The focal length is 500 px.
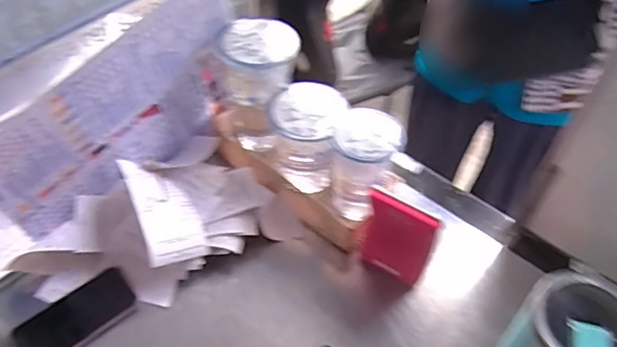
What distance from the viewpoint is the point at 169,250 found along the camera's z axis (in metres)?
0.641

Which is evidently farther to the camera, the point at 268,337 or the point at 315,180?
the point at 315,180

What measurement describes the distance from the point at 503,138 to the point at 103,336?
0.944 meters

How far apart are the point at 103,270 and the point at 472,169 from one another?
0.968m

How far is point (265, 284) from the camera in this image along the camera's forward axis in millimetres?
674

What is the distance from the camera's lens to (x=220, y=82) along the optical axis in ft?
2.549

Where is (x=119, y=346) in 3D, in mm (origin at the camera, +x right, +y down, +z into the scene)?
(-233, 214, 613)

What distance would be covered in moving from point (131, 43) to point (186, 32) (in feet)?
0.298

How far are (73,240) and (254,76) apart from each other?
0.332 m

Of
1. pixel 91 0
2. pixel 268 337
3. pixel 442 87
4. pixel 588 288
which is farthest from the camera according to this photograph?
pixel 442 87

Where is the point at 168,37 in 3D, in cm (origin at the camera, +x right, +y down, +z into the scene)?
(-18.3, -17.7, 65.1)

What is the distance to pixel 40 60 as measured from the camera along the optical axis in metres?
0.538

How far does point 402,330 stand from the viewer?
25.79 inches

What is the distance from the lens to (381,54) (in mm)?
1949

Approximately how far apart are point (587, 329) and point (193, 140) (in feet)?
1.938

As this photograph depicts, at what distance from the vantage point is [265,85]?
74.5 centimetres

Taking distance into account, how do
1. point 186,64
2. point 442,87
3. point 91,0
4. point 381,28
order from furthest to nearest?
point 381,28
point 442,87
point 186,64
point 91,0

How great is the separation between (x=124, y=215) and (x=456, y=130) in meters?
0.758

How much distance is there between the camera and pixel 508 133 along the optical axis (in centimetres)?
114.2

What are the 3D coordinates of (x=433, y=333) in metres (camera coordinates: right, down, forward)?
(0.165, 0.210, 0.655)

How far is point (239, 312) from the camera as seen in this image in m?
0.645

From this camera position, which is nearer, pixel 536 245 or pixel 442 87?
pixel 536 245

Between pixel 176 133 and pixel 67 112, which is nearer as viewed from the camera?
pixel 67 112
